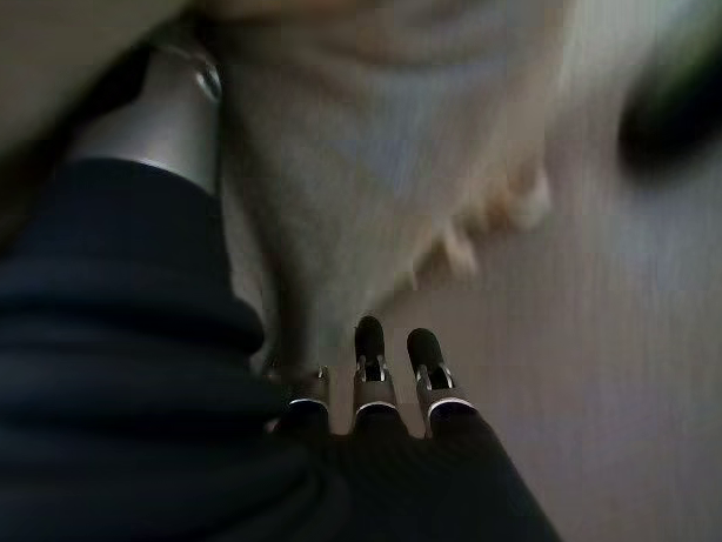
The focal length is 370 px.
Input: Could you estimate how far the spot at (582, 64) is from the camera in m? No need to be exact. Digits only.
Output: 0.29
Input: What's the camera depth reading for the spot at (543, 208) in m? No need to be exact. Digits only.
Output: 0.31
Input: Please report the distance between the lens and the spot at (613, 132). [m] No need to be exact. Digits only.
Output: 0.30
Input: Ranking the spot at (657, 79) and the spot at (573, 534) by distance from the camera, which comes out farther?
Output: spot at (573, 534)
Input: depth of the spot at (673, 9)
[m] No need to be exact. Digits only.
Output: 0.27
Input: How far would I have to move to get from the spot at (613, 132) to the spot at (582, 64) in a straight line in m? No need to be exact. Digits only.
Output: 0.06
